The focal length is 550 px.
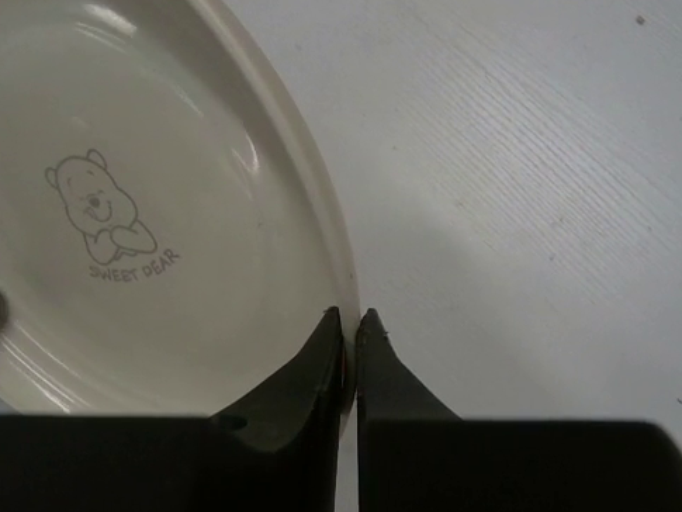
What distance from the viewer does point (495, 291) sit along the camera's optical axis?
15.48 inches

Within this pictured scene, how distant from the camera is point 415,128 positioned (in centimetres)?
41.7

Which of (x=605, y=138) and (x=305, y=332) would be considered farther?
(x=605, y=138)

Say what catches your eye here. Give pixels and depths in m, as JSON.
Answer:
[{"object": "plate", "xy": [111, 196], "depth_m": 0.186}]

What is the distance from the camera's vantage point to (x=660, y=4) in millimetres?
373

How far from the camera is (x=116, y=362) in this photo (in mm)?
216

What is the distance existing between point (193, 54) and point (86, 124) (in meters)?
0.05

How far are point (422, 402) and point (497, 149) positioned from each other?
13.63 inches

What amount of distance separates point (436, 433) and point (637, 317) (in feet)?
1.28

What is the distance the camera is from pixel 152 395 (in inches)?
8.39

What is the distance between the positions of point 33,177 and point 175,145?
59 millimetres

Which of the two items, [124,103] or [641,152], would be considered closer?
[124,103]

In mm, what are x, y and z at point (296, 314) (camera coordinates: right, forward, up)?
(-14, 178, -19)

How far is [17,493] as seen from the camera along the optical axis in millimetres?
32

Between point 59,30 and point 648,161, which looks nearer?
point 59,30

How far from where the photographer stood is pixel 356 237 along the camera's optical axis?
42.5cm

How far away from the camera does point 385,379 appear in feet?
0.31

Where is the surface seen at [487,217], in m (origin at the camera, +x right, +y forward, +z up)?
(0.107, 0.398, 0.028)
